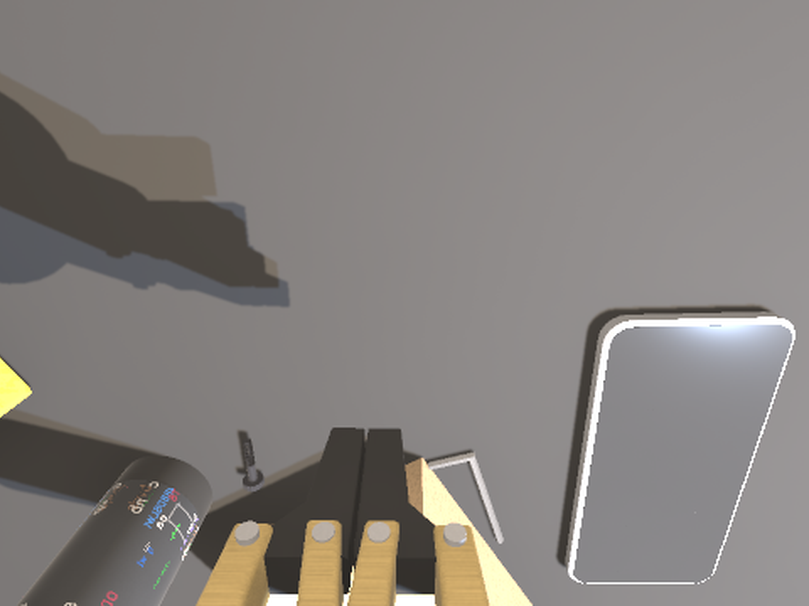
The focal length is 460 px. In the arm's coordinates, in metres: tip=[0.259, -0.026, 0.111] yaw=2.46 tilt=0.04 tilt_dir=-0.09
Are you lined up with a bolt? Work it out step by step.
Bolt: at (253, 475)
Spot straight below the gripper: (384, 333)
Error right in the image ≈ -0.059 m
Error up in the image ≈ -0.073 m
Image right, in the arm's axes = (cos(yaw), sin(yaw)) = (cos(2.46), sin(2.46)) = (-0.777, 0.630)
Image up, in the arm's axes = (-sin(yaw), cos(yaw)) = (-0.630, -0.777)
Move = error right × image right + error up × image up = -0.059 × (-0.777, 0.630) + (-0.073) × (-0.630, -0.777) = (0.092, 0.020) m
New position = tip + move = (0.259, -0.026) + (0.092, 0.020) = (0.351, -0.006) m
Distance to move = √(0.092² + 0.020²) = 0.094 m
Lined up (within 0.02 m)? 0.094 ≥ 0.02, so no
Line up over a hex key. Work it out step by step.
Hex key: at (479, 485)
Spot straight below the gripper: (384, 333)
Error right in the image ≈ 0.045 m
Error up in the image ≈ -0.077 m
Image right, in the arm's axes = (cos(yaw), sin(yaw)) = (cos(2.46), sin(2.46)) = (-0.777, 0.630)
Image up, in the arm's axes = (-sin(yaw), cos(yaw)) = (-0.630, -0.777)
Move = error right × image right + error up × image up = 0.045 × (-0.777, 0.630) + (-0.077) × (-0.630, -0.777) = (0.014, 0.088) m
New position = tip + move = (0.259, -0.026) + (0.014, 0.088) = (0.273, 0.062) m
Distance to move = √(0.014² + 0.088²) = 0.089 m
Lined up before the move (within 0.02 m)? 0.089 ≥ 0.02, so no
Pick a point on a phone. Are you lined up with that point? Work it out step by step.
Phone: at (671, 441)
Spot straight below the gripper: (384, 333)
Error right in the image ≈ 0.123 m
Error up in the image ≈ -0.044 m
Image right, in the arm's axes = (cos(yaw), sin(yaw)) = (cos(2.46), sin(2.46)) = (-0.777, 0.630)
Image up, in the arm's axes = (-sin(yaw), cos(yaw)) = (-0.630, -0.777)
Move = error right × image right + error up × image up = 0.123 × (-0.777, 0.630) + (-0.044) × (-0.630, -0.777) = (-0.068, 0.112) m
New position = tip + move = (0.259, -0.026) + (-0.068, 0.112) = (0.191, 0.086) m
Distance to move = √((-0.068)² + 0.112²) = 0.131 m
Lined up (within 0.02 m)? 0.131 ≥ 0.02, so no
